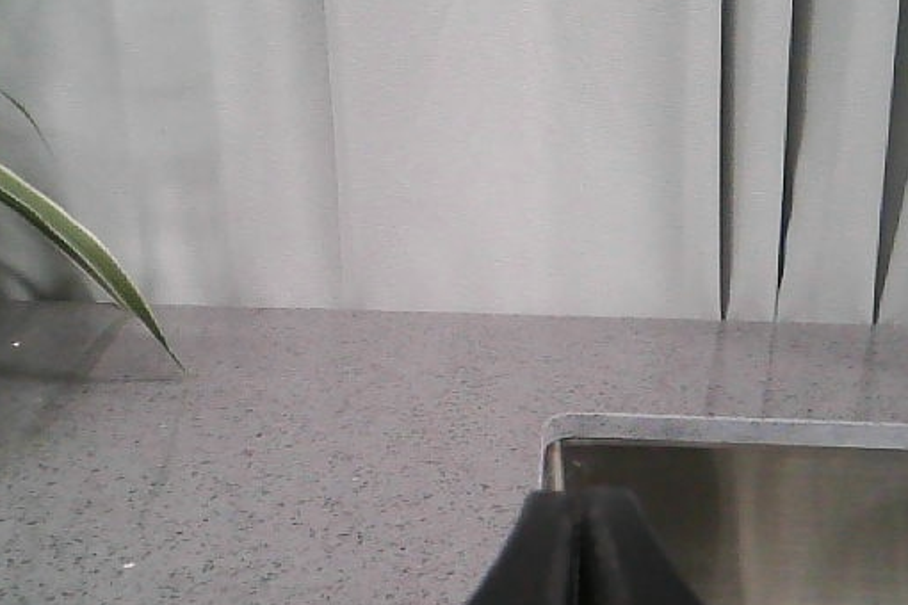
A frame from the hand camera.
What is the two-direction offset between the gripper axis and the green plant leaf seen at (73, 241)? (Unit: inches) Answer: Left 9.1 in / down 2.4 in
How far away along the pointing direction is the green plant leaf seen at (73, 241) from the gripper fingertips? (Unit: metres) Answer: Approximately 0.345 m
